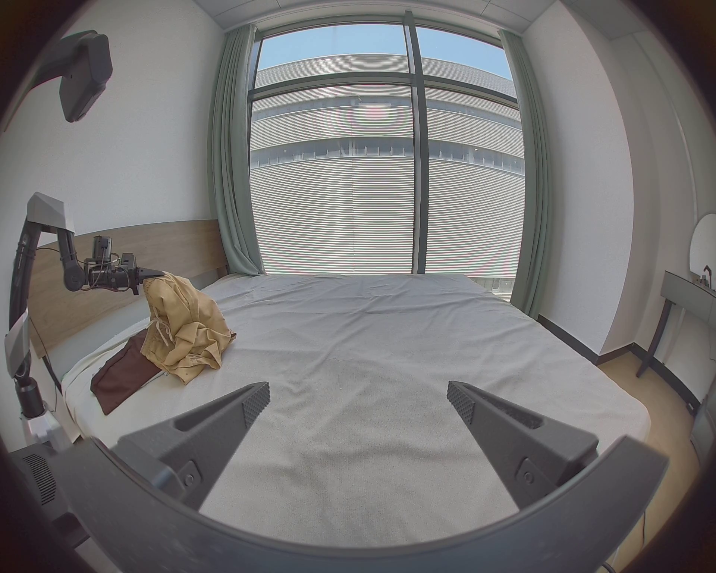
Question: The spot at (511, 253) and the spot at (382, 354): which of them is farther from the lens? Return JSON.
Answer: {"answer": "spot at (511, 253)"}

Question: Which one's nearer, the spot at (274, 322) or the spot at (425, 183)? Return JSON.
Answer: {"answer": "spot at (274, 322)"}

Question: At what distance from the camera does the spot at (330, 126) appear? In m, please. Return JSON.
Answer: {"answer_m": 1.249}

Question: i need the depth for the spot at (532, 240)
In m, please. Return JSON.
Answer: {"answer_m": 1.193}

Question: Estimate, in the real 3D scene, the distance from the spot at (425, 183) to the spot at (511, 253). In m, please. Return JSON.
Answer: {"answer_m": 0.968}

